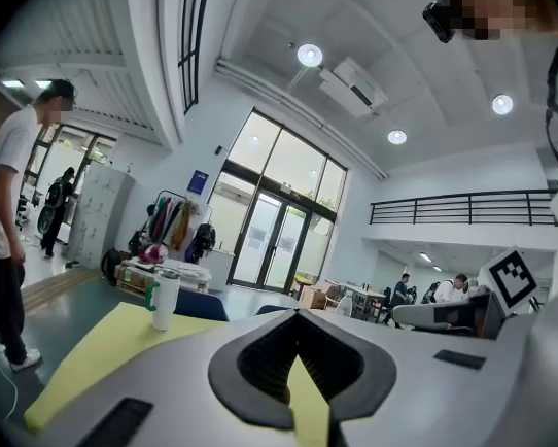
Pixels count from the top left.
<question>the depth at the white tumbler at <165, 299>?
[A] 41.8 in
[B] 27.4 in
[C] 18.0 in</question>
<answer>[C]</answer>
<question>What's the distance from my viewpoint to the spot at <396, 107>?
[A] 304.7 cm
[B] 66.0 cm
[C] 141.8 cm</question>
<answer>[A]</answer>
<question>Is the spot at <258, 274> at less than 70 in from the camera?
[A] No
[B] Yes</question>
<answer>[A]</answer>
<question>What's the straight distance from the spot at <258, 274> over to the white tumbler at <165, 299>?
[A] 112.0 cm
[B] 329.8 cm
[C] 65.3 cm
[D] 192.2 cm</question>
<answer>[B]</answer>
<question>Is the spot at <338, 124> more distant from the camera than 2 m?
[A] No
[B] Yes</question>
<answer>[B]</answer>
